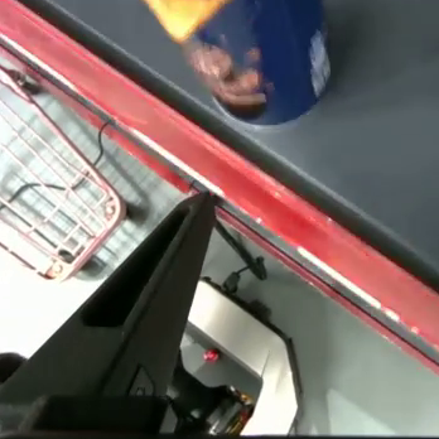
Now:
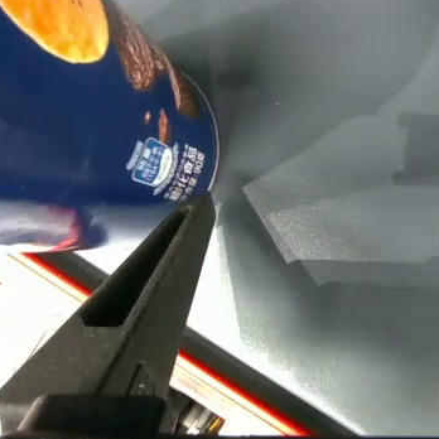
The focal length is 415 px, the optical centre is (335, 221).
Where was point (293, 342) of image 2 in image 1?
[355, 192]
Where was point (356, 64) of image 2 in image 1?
[403, 27]
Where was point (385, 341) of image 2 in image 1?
[416, 193]
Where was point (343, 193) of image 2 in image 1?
[392, 103]
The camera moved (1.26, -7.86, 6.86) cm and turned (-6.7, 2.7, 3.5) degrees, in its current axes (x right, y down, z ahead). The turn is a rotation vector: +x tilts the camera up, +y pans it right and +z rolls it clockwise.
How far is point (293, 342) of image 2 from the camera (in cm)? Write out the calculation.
Match in image 1: (355, 192)
Lens distortion: small
With the camera's turn undone = (355, 192) rotated by (6.7, -2.7, -3.5) degrees = (332, 142)
Disparity in y = 142 - 342 = -200 px
Pixels from centre = 142 - 221 = -79 px
Depth = (focal length × move down - pixels from centre × move ahead) / disparity = (415 × (-7.86) - (-79) × 6.86) / (-200) = (-3261.9 - (-541.94)) / (-200) = -2719.96 / (-200) = 13.6 cm
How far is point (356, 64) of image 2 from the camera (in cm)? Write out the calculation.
Match in image 1: (403, 27)
Lens distortion: small
With the camera's turn undone = (403, 27) rotated by (6.7, -2.7, -3.5) degrees = (373, -38)
Disparity in y = -38 - 64 = -102 px
Pixels from centre = -38 - 221 = -259 px
Depth = (focal length × move down - pixels from centre × move ahead) / disparity = (415 × (-7.86) - (-259) × 6.86) / (-102) = (-3261.9 - (-1776.74)) / (-102) = -1485.16 / (-102) = 14.6 cm
